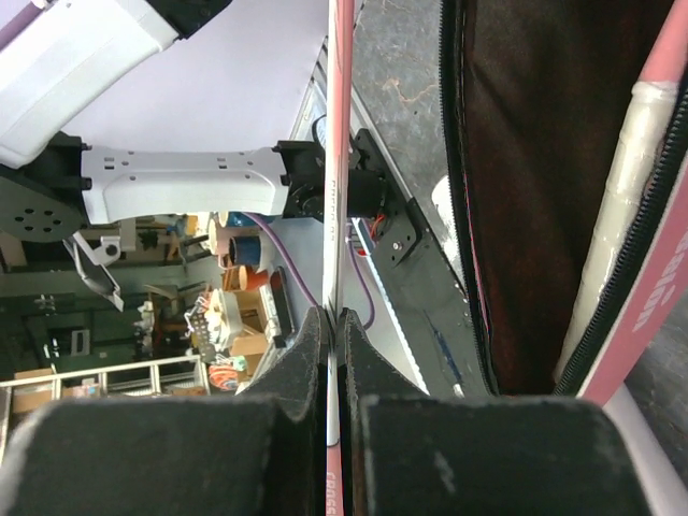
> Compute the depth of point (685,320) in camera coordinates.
264 millimeters.
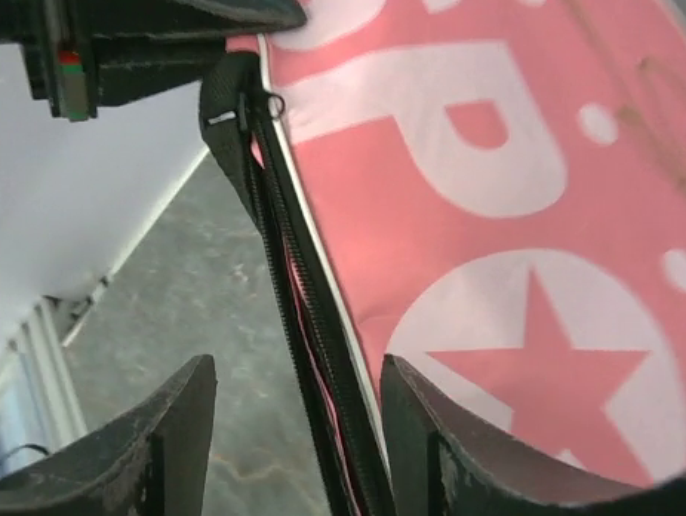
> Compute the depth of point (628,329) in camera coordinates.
204 millimeters.
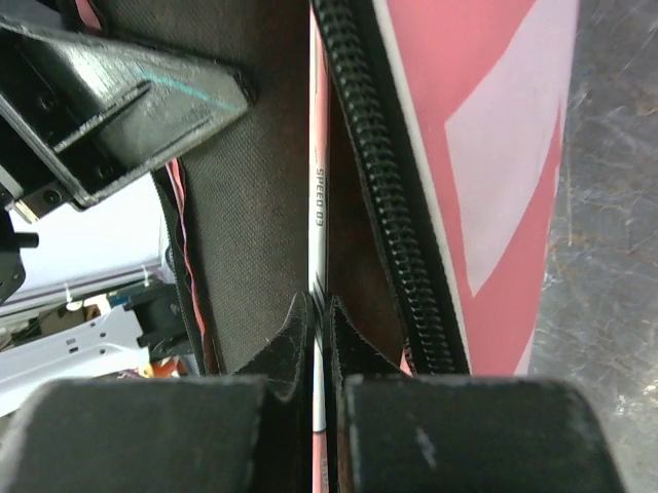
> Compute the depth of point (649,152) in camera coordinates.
188 millimeters.
